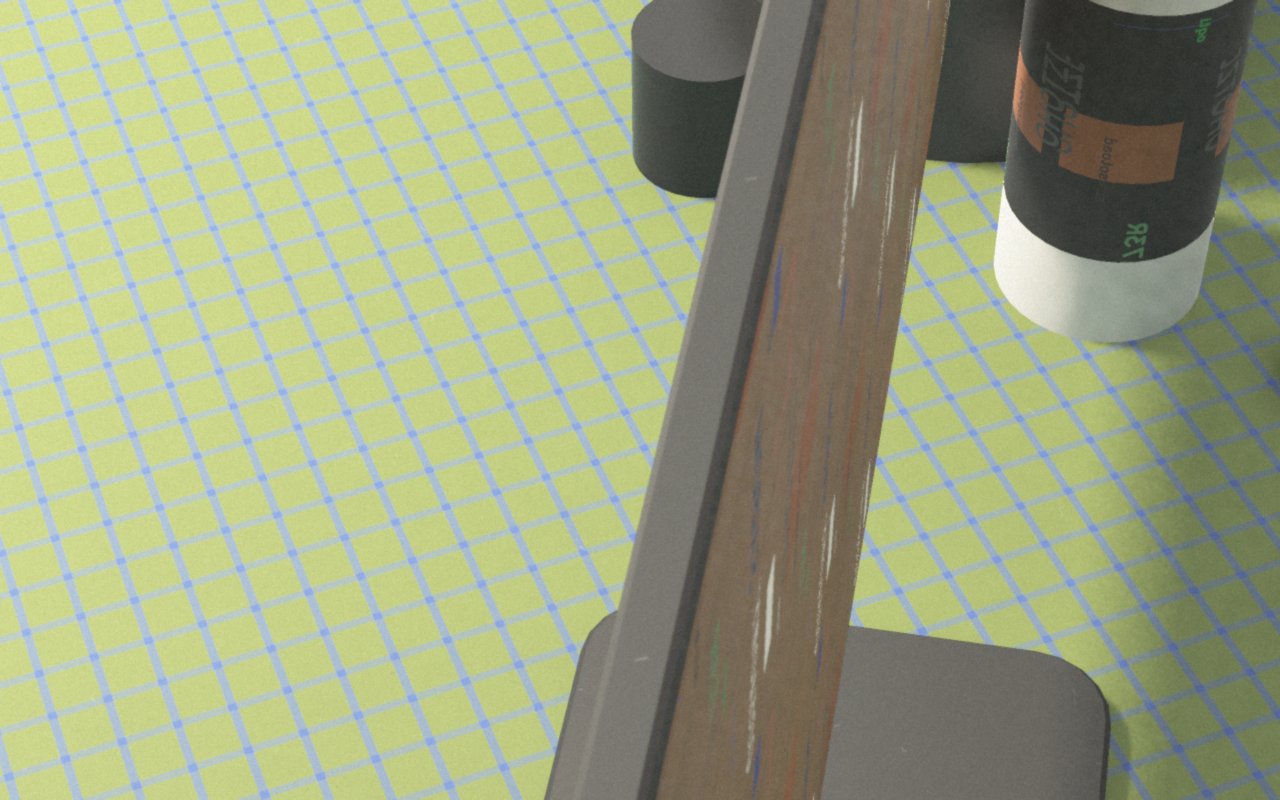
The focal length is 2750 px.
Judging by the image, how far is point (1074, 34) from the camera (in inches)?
35.36

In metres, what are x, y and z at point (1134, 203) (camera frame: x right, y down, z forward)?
(0.169, -0.067, 0.939)

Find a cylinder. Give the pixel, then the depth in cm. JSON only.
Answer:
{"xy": [688, 89], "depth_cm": 100.4}

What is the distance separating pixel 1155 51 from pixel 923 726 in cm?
23.1

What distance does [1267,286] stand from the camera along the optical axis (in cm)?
100.8

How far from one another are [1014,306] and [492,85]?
23.2 centimetres

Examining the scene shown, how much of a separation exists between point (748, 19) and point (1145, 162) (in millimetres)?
174

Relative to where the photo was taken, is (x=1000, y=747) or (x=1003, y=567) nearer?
(x=1000, y=747)

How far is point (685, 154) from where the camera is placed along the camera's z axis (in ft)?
3.371

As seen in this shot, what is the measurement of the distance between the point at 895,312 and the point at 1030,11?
0.564ft

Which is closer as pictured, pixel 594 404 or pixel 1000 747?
pixel 1000 747

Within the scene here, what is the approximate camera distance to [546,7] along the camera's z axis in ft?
3.677

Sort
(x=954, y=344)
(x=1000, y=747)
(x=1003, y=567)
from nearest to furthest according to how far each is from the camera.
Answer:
(x=1000, y=747) → (x=1003, y=567) → (x=954, y=344)

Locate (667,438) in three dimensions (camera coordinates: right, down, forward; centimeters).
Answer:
(0.3, 0.5, 33.5)

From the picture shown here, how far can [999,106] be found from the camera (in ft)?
3.391

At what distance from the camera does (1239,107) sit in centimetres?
107.6

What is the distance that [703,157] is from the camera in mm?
1027

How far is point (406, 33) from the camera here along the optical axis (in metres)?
1.110
